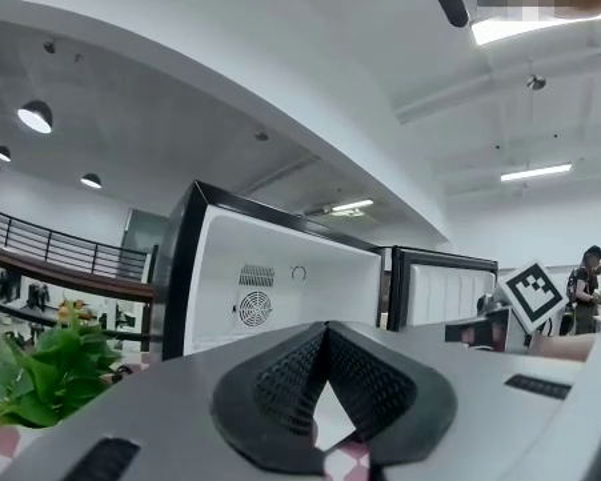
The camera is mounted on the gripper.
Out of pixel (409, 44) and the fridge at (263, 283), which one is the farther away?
pixel (409, 44)

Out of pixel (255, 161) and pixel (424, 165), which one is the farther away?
pixel (255, 161)

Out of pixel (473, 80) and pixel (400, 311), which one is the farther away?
pixel (473, 80)

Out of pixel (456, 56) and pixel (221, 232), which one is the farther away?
pixel (456, 56)

